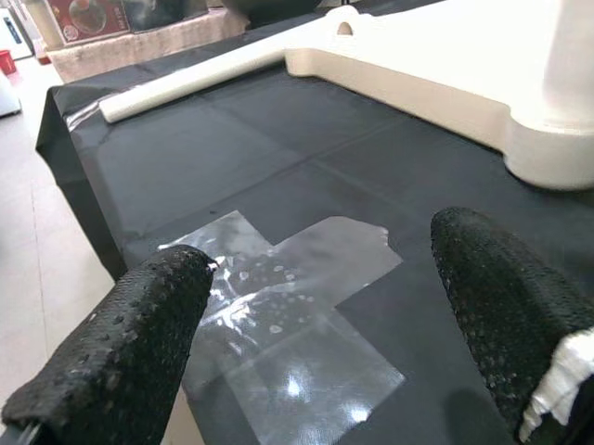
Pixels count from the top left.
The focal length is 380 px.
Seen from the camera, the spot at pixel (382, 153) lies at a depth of 28.1 centimetres.
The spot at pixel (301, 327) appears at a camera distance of 16.6 centimetres.
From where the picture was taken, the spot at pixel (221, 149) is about 33.2 centimetres away.
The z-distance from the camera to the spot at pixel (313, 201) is 24.4 centimetres.
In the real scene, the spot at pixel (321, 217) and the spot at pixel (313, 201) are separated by 1.8 centimetres, point to point.
